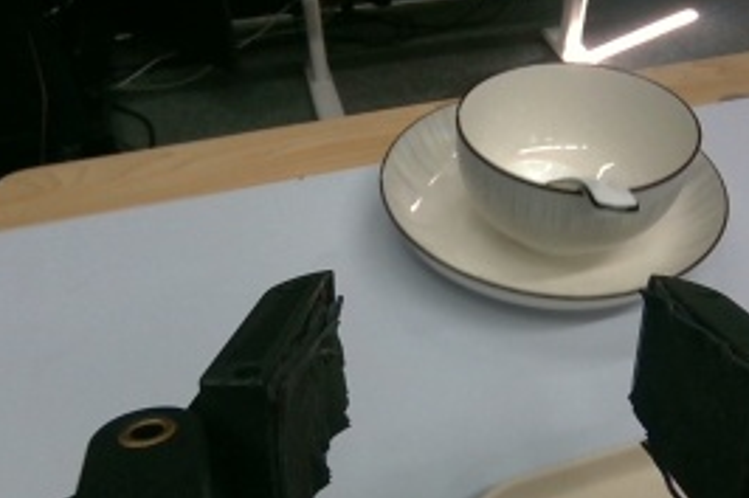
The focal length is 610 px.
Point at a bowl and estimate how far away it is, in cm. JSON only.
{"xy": [581, 139], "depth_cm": 33.5}
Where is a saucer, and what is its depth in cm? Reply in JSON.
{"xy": [660, 251], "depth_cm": 31.0}
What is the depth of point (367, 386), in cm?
27.2
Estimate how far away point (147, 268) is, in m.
0.324
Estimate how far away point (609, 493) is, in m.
0.232
